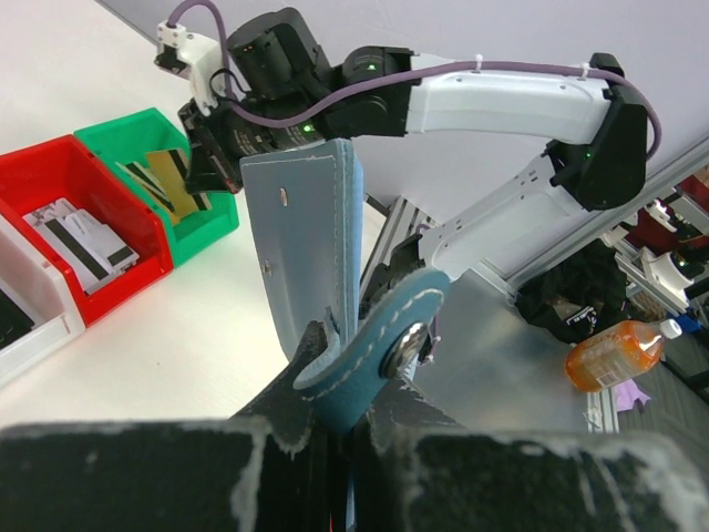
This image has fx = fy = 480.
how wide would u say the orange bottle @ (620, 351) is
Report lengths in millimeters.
Something like 92mm.

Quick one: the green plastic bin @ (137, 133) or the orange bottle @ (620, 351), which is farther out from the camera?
The orange bottle is the more distant one.

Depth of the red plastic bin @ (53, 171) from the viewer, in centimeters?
Estimated at 52.9cm.

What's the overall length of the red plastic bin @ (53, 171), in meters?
0.183m.

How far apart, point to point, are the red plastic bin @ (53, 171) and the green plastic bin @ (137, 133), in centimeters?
Somewhere around 11.4cm.

